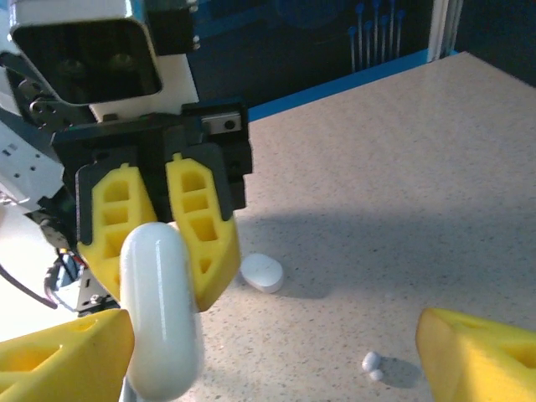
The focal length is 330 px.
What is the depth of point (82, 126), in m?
0.16
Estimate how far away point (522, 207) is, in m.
0.42
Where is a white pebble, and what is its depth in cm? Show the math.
Location: (371, 362)
Edges: (365, 371), (377, 353)
Size in pixels = √((377 − 365)² + (371 − 353)²) = 22 px
True size ≈ 2.2 cm
Distance from the camera = focal length × true size / size in pixels = 330 × 2.2 / 22 = 33.0 cm
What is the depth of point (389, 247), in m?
0.43
